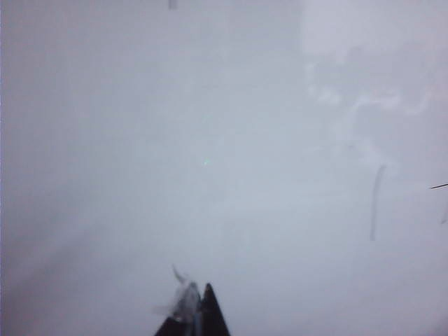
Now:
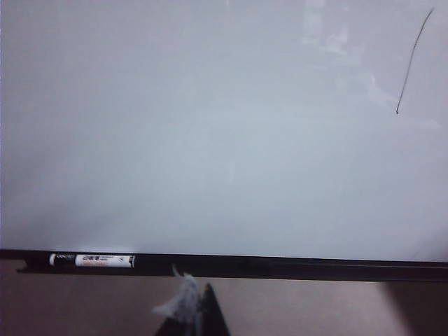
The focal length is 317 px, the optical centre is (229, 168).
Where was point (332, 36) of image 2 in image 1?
[311, 193]
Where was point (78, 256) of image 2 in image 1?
out of view
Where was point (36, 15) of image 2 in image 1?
[83, 205]
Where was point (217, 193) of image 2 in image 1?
[237, 317]
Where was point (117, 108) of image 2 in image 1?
[149, 262]
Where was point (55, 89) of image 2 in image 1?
[99, 254]
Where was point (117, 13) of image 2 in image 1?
[145, 197]
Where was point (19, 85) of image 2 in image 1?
[71, 255]
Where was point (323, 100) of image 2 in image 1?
[314, 237]
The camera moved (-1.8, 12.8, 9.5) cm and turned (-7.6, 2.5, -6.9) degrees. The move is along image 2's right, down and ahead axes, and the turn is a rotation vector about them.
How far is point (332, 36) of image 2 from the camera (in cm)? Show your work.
Match in image 1: (311, 193)
Lens distortion: small
Corrected for the turn = (311, 193) rotated by (7.6, -2.5, 6.9) degrees = (295, 160)
Shift in y = 160 - 36 = 124 px
Pixels from centre = 160 - 168 = -8 px
Depth = (focal length × move down - pixels from centre × move ahead) / shift = (317 × 12.8 - (-8) × 9.5) / 124 = (4057.6 - (-76)) / 124 = 4133.6 / 124 = 33.3 cm
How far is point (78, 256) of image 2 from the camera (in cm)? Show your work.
Match in image 1: out of view, so can't triangulate
Depth by eye ≈ 46.0 cm
